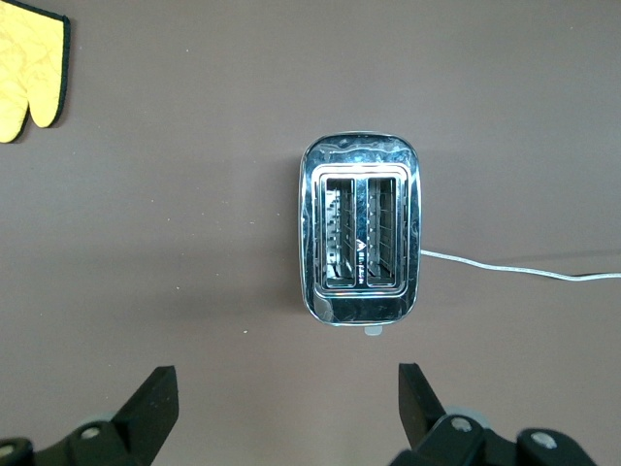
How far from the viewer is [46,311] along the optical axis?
66.0 centimetres

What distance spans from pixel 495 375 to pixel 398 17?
649mm

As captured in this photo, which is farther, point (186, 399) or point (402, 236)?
point (186, 399)

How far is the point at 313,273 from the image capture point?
47.8 cm

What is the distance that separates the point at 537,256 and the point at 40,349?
903 mm

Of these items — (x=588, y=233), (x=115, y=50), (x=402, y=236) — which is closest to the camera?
(x=402, y=236)

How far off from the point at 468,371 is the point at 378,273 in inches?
11.88

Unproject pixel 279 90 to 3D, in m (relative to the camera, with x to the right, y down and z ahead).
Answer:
(-0.055, -0.240, 0.625)

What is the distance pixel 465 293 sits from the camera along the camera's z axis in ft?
2.189

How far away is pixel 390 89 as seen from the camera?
628 mm

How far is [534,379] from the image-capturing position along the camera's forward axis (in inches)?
26.96

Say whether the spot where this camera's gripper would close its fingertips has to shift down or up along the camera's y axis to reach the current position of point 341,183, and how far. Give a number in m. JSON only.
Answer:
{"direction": "up", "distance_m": 0.126}

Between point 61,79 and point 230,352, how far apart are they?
1.763ft

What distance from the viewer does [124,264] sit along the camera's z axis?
65.3cm

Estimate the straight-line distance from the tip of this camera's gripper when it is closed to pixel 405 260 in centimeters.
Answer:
34.3

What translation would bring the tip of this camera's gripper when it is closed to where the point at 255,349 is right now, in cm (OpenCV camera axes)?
(-9.2, 14.6, 50.9)

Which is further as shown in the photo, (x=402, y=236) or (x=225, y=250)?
(x=225, y=250)

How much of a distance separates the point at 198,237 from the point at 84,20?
0.398 meters

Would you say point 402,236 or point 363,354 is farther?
point 363,354

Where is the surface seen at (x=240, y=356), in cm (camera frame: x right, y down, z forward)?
(-13.1, 22.0, 67.4)

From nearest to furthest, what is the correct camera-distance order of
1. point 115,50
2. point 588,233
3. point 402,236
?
point 402,236, point 115,50, point 588,233

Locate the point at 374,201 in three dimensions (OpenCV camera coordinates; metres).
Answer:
(0.085, -0.046, 0.522)

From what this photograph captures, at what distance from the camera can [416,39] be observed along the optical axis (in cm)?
62.0

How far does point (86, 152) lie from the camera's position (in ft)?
2.069

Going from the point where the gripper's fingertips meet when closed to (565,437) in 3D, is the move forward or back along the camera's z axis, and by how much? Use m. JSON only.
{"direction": "back", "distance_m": 0.066}

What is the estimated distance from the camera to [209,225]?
64.7cm

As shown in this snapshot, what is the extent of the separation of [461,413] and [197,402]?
19.15 inches
